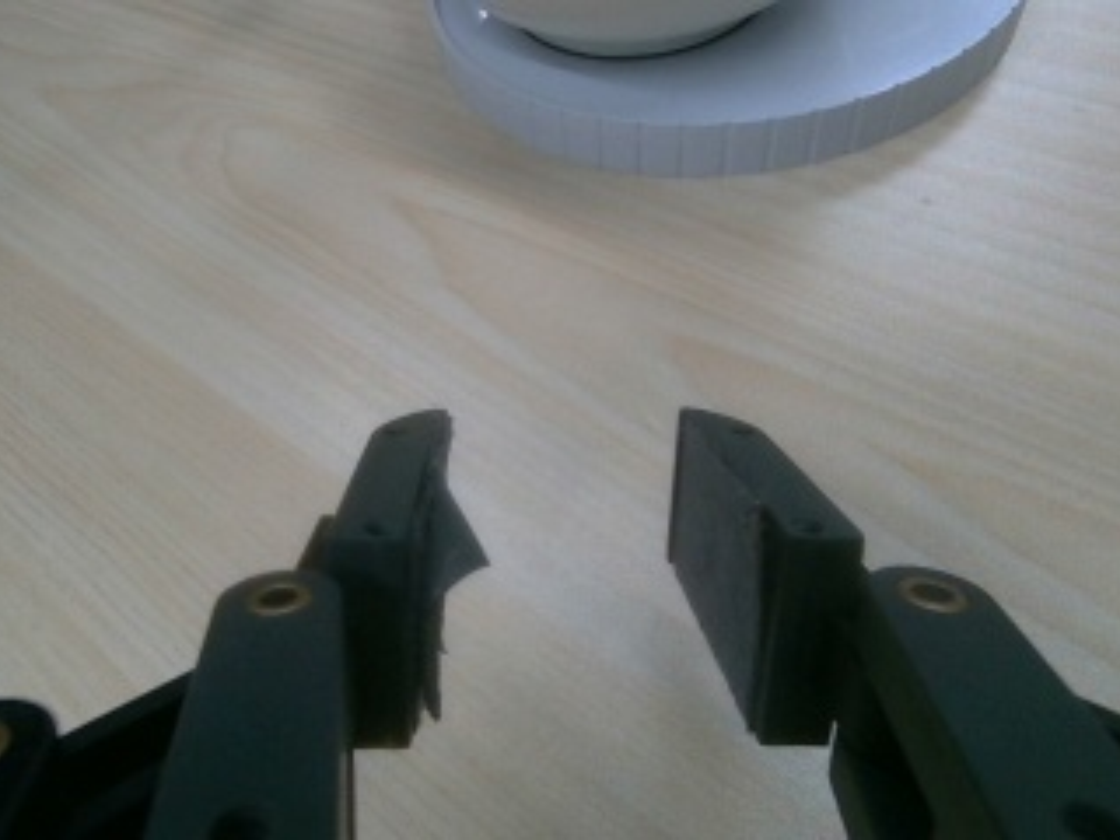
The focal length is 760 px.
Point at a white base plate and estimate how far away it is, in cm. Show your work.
Pixel: (834, 71)
Opposite edges: (460, 89), (967, 89)
Apparent size = 967 - 460 = 507 px
True size ≈ 12.8 cm
Distance from the camera = focal length · true size / apparent size = 760 · 12.8 / 507 = 19.2 cm
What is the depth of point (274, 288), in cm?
19.2
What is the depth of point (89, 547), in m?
0.16
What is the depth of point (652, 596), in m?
0.13
